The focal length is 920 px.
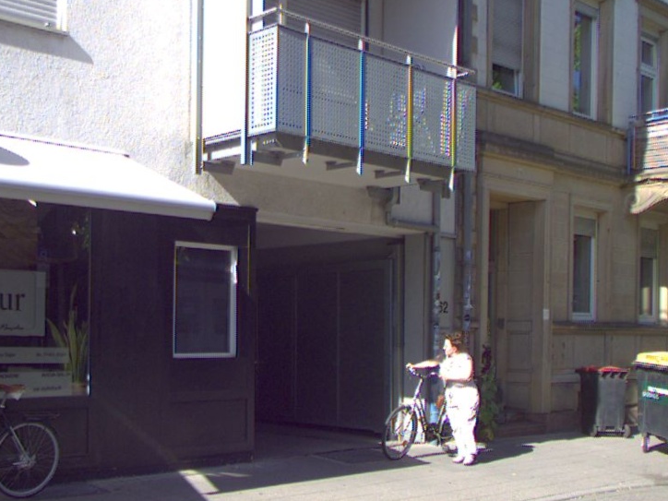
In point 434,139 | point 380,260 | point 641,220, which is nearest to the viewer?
point 434,139

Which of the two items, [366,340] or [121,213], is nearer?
[121,213]

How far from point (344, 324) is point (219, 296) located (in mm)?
3813

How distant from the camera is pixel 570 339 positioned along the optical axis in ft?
50.4

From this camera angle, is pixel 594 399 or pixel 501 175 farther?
pixel 594 399

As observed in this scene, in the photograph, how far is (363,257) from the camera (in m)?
13.4

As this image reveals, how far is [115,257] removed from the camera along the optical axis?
890cm

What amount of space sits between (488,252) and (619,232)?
3893 millimetres

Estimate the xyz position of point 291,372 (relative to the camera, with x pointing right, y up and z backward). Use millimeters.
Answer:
(-686, -1839, -14424)

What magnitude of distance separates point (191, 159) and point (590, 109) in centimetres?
903

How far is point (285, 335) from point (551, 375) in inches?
161

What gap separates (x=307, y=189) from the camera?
11.1 metres

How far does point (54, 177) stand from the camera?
22.1ft

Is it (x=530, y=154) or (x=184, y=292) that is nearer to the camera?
(x=184, y=292)

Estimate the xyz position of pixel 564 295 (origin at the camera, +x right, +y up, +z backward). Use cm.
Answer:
(353, -71, -1529)

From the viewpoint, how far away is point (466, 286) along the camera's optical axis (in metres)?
13.3

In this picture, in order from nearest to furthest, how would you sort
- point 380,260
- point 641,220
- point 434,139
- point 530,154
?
point 434,139, point 380,260, point 530,154, point 641,220

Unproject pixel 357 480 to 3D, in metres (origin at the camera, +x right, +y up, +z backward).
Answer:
(0.24, -2.27, -9.45)

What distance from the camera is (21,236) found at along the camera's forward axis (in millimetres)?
9871

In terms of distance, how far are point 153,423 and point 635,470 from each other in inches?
229

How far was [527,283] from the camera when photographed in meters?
15.1

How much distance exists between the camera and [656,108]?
61.1ft

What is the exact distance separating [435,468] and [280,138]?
4043 mm
